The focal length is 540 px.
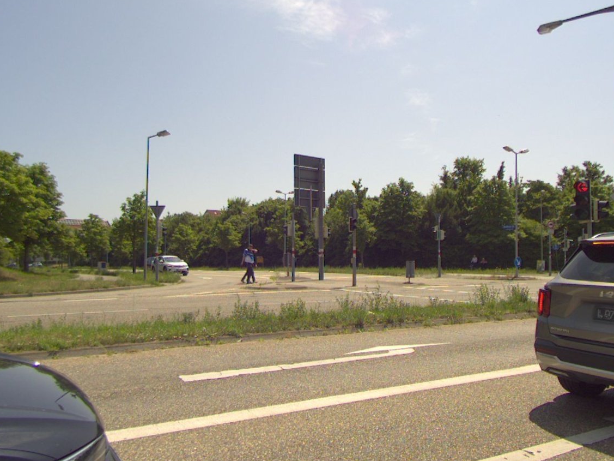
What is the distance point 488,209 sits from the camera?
60.9m

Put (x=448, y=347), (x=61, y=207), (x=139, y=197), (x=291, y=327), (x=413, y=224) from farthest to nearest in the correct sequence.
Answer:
(x=413, y=224) → (x=139, y=197) → (x=61, y=207) → (x=291, y=327) → (x=448, y=347)

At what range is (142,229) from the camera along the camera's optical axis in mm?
41995

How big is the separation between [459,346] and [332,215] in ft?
217

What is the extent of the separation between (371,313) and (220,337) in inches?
137

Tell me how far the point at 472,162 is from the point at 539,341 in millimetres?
66826

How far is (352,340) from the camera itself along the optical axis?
871 centimetres

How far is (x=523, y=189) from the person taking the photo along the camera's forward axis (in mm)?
64762

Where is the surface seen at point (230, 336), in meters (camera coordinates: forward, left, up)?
(8.59, 1.24, -1.64)

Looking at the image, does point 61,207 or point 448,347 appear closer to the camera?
point 448,347

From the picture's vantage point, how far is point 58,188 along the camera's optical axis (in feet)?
124

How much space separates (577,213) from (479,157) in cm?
5609

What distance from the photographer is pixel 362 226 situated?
58.9 metres

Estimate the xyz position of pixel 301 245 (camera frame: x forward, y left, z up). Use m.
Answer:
(72.15, 0.73, -1.93)

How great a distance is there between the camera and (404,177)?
63852 mm

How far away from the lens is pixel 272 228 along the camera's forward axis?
6580 centimetres

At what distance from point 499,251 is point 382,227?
12791mm

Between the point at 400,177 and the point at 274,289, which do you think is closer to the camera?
the point at 274,289

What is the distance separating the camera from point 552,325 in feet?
16.7

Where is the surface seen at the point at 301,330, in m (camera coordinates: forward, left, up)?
(9.36, 0.10, -1.69)

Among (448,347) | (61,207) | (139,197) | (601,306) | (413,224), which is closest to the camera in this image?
(601,306)

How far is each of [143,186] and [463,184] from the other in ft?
125
